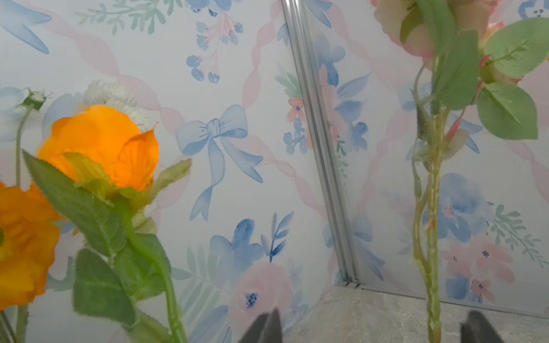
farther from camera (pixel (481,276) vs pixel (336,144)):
Pixel (336,144).
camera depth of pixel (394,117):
28.8 inches.
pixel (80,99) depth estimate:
23.2 inches.
